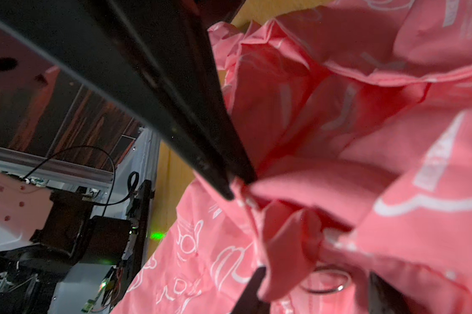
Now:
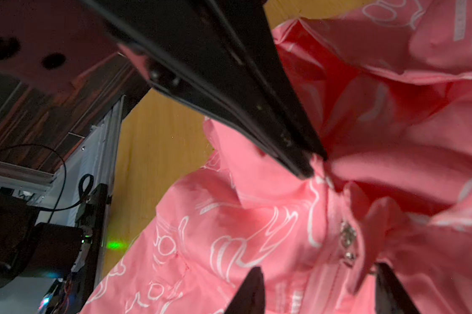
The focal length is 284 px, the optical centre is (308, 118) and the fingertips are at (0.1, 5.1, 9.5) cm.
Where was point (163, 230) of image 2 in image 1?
[184, 230]
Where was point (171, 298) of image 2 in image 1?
[191, 295]
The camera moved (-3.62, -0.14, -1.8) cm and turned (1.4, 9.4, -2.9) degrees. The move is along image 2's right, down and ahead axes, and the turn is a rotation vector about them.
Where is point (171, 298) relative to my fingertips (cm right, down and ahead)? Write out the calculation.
In image 1: (191, 295)
Lens distortion: small
Without the rotation = (191, 295) rotated by (-1.4, -9.4, 2.9) degrees = (119, 314)
Disparity in x = 119 - 171 = -52 px
Pixels from centre = 119 - 308 = -189 px
Depth = (focal length × move right - pixels from centre × move ahead) / disparity = (284 × (-3.62) - (-189) × (-1.8)) / (-52) = (-1028.08 - 340.2) / (-52) = -1368.28 / (-52) = 26.3 cm
Right of the camera ≈ -12.8 cm
Down from the camera ≈ 15.7 cm
Offset = (right, down, depth) - fingertips = (-12.8, 15.7, 26.3) - (0.1, 5.1, 9.5) = (-12.9, 10.6, 16.8) cm
Between the fingers? no
